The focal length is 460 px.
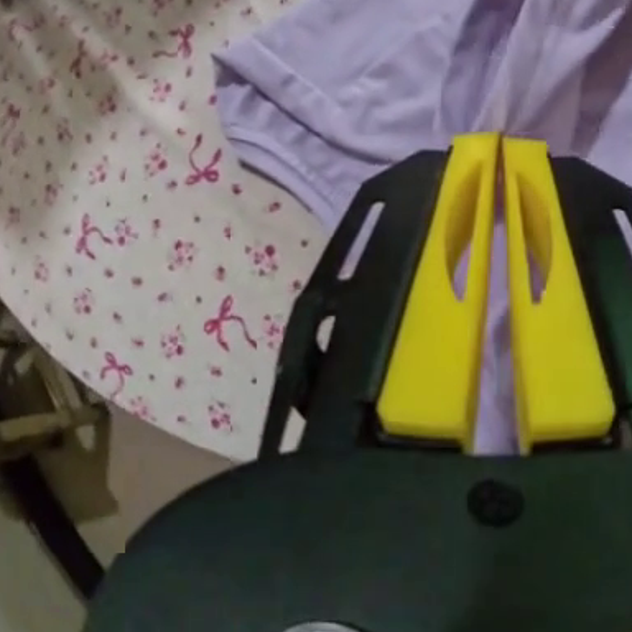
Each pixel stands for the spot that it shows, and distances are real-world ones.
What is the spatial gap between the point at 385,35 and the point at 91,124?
23.0cm

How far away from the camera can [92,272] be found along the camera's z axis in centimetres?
32.7

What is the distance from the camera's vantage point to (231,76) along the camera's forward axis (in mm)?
261

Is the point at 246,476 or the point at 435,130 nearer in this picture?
the point at 246,476

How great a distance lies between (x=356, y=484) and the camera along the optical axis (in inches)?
2.41

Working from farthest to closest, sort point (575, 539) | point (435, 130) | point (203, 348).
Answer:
point (203, 348) > point (435, 130) > point (575, 539)

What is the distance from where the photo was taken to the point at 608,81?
0.193m

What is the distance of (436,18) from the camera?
0.730 ft

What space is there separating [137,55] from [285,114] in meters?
0.145

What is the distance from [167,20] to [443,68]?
21.3 cm

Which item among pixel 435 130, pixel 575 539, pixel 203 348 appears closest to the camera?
pixel 575 539

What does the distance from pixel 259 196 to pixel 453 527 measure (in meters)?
0.244

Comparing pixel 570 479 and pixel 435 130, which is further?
pixel 435 130

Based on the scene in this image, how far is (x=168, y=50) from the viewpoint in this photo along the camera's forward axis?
297mm

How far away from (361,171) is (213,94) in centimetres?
11.6

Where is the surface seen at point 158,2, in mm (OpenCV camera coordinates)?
(-138, -214, 299)

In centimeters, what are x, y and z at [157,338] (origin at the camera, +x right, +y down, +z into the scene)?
(-10.3, 1.9, 31.0)

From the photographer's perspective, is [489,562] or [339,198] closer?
[489,562]

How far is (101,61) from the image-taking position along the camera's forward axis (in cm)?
31.8

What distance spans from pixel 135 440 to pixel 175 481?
1.48 inches

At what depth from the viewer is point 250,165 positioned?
0.274 metres

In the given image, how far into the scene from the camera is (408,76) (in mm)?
232

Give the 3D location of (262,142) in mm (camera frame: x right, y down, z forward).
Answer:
(-34, -96, 262)
